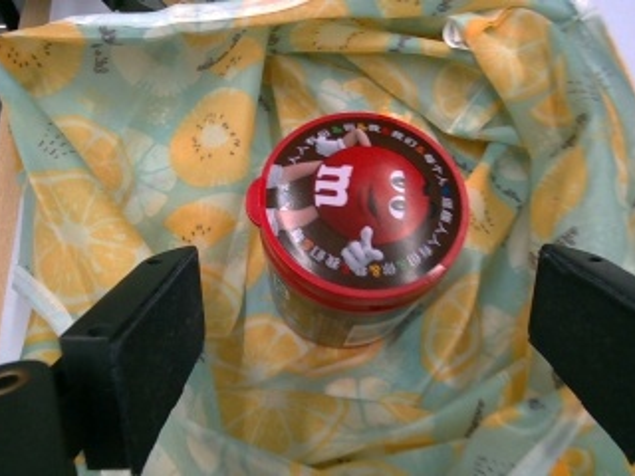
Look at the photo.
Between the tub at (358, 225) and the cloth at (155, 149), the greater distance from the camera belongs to the cloth.
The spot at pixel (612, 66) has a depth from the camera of 19.3 cm.
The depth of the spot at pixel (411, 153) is 13.4 cm.
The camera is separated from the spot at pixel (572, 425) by 13.0 cm.
